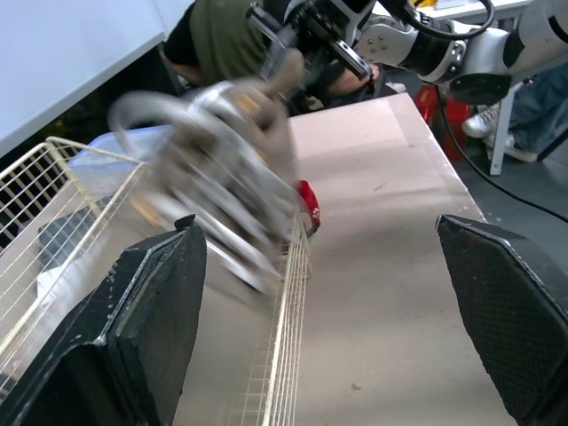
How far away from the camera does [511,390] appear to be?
0.070 metres

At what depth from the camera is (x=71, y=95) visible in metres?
0.969

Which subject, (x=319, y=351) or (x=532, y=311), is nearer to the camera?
(x=532, y=311)

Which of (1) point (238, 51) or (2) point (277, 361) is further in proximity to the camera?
(1) point (238, 51)

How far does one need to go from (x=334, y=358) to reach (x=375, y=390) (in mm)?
46

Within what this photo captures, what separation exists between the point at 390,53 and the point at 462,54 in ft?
0.258

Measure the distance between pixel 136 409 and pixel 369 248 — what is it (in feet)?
1.251

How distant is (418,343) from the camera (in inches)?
12.48

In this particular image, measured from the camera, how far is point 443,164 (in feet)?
1.669

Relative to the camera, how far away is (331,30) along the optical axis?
10.88 inches

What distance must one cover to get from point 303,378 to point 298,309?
2.92 inches

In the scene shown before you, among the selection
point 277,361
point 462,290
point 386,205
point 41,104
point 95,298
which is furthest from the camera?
point 41,104

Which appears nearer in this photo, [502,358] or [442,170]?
[502,358]

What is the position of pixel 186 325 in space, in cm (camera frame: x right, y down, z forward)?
(-2.3, 2.7, 8.1)

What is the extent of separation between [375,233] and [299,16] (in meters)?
0.264

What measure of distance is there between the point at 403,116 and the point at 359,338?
1.483 feet

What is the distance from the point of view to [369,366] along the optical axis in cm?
31.2

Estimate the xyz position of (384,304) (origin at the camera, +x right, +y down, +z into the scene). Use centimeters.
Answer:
(10.1, 9.8, 35.8)

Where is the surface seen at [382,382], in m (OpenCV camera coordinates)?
(0.083, 0.149, 0.299)

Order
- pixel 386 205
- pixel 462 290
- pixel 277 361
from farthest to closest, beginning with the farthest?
pixel 386 205 > pixel 277 361 > pixel 462 290

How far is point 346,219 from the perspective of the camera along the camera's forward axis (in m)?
0.471

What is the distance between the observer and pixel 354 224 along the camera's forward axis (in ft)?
1.509

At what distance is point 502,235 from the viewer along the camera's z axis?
3.04 inches
